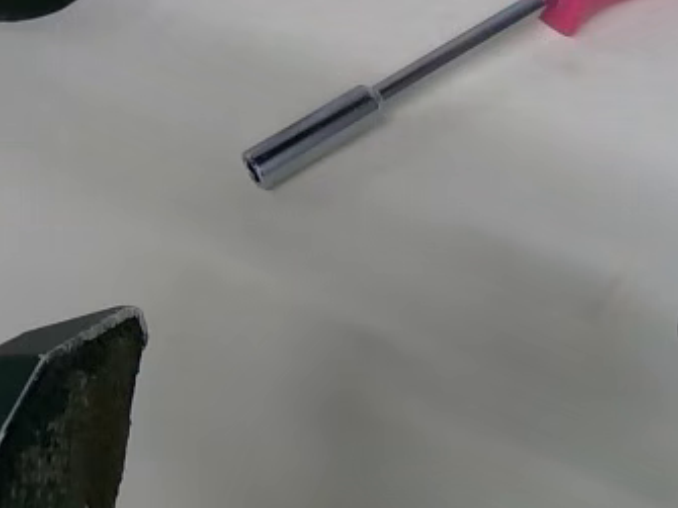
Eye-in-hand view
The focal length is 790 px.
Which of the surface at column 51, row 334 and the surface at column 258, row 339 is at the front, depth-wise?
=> surface at column 51, row 334
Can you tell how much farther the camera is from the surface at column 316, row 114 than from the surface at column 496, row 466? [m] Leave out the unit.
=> 0.045
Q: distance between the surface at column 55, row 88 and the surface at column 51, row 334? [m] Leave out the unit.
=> 0.135
